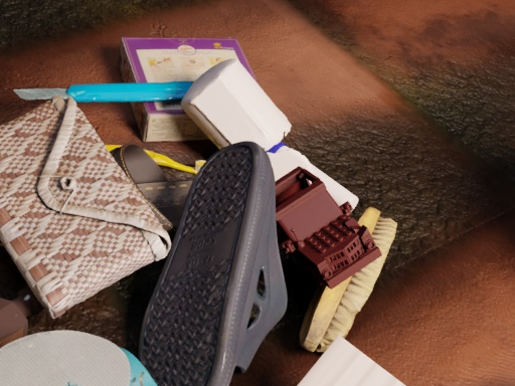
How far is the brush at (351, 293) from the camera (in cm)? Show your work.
Edge pixels: (387, 217), (310, 351)
True span across the view ≈ 14.6 cm
Span in the image = √((387 - 310)² + (351 - 217)²) = 155 px
Focal length ≈ 920 px
Distance = focal length · true span / span in the image = 920 · 14.6 / 155 = 86.7 cm
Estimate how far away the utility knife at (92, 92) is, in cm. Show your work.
Edge pixels: (17, 95), (187, 90)
True span across the view ≈ 17.9 cm
Span in the image = √((187 - 17)² + (95 - 90)²) = 170 px
Distance = focal length · true span / span in the image = 920 · 17.9 / 170 = 96.9 cm
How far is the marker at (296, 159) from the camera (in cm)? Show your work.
Edge pixels: (267, 154), (358, 203)
True span across the view ≈ 11.1 cm
Span in the image = √((358 - 267)² + (203 - 154)²) = 103 px
Distance = focal length · true span / span in the image = 920 · 11.1 / 103 = 99.1 cm
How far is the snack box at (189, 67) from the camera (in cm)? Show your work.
Edge pixels: (120, 70), (251, 70)
True span across the view ≈ 14.9 cm
Span in the image = 251 - 120 = 131 px
Distance = focal length · true span / span in the image = 920 · 14.9 / 131 = 104.6 cm
